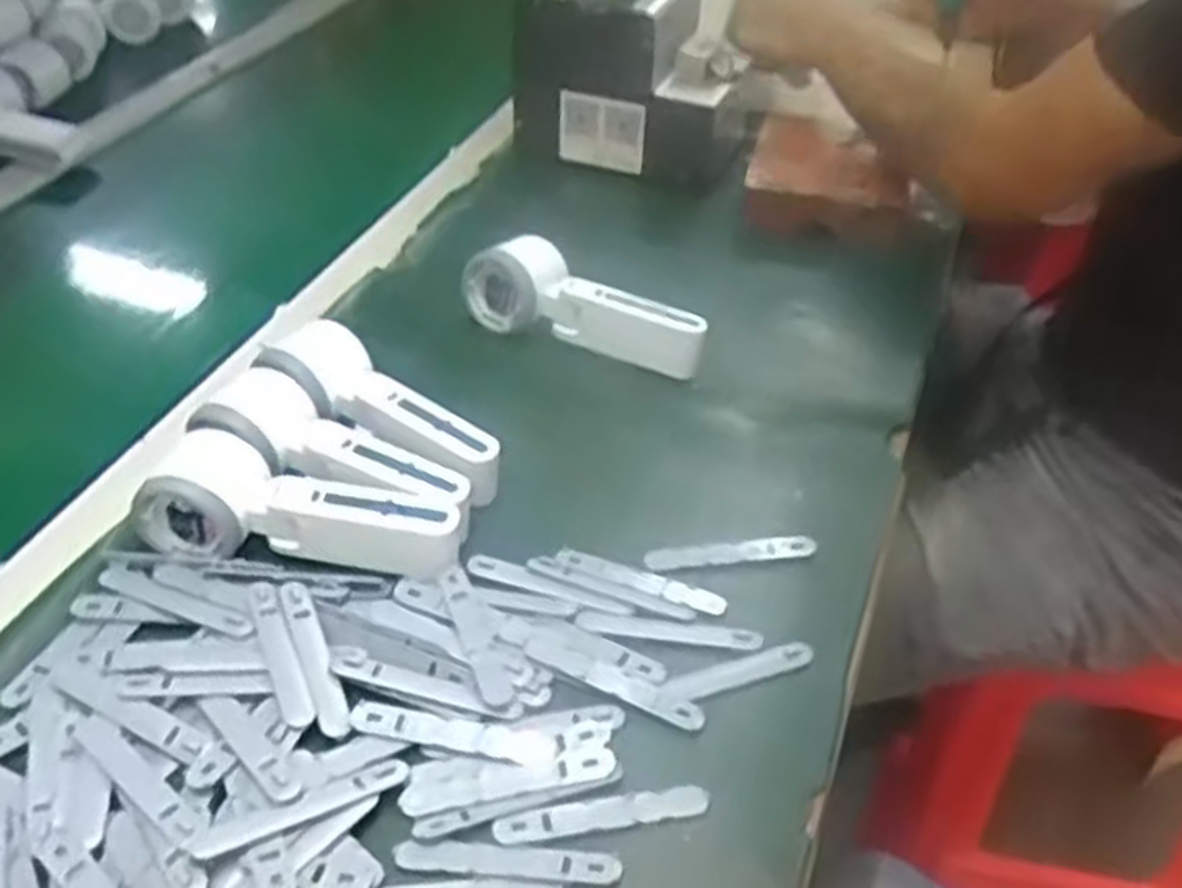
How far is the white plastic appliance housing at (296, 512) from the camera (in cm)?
58.4
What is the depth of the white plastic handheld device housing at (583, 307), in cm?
74.6
